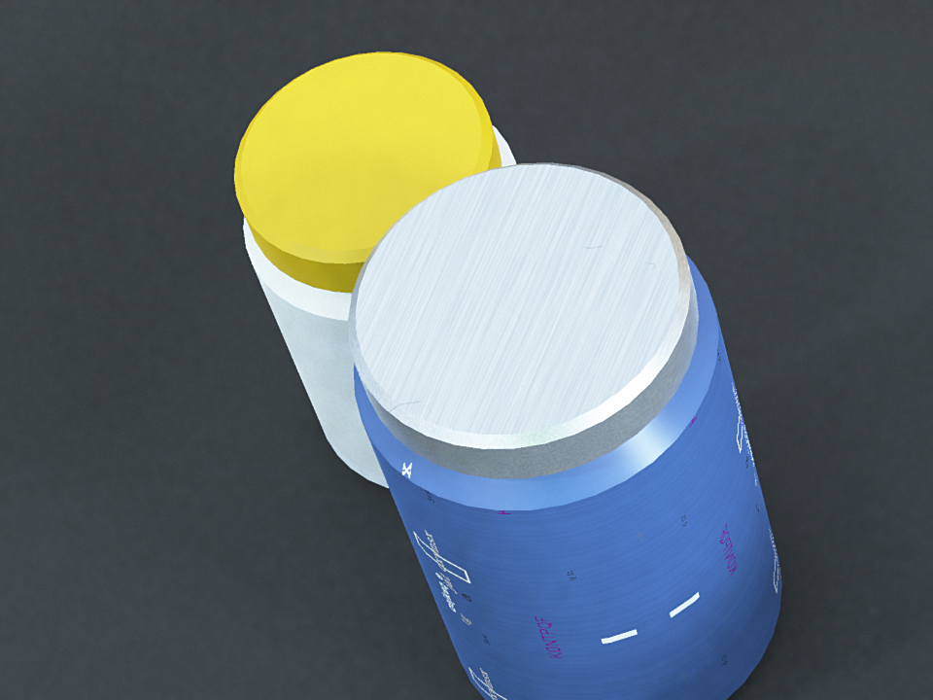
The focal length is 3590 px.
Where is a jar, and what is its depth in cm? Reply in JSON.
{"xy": [566, 439], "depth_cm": 69.8}
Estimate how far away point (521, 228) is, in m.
0.725
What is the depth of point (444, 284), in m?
0.721
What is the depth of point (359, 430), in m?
0.823
